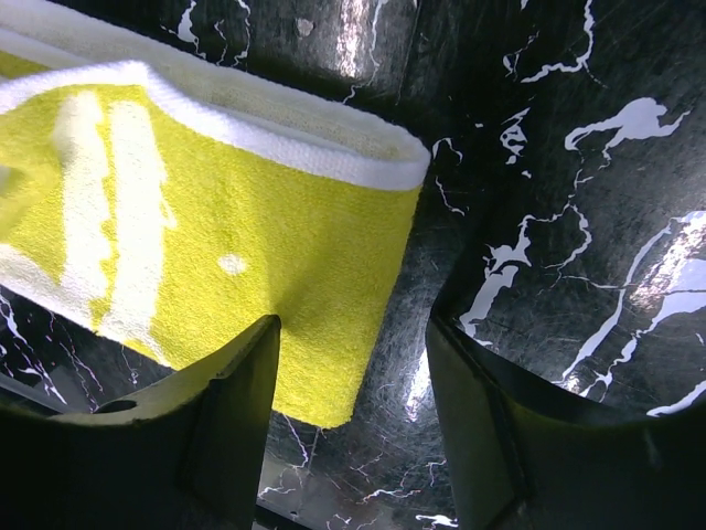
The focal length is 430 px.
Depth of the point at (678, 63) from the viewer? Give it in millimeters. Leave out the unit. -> 88
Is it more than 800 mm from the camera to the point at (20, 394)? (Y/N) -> N
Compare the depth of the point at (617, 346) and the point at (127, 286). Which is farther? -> point at (127, 286)
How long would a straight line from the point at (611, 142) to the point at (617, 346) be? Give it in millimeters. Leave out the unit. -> 64
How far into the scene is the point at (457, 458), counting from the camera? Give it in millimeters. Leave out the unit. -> 110
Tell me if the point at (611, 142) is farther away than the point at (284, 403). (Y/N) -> N
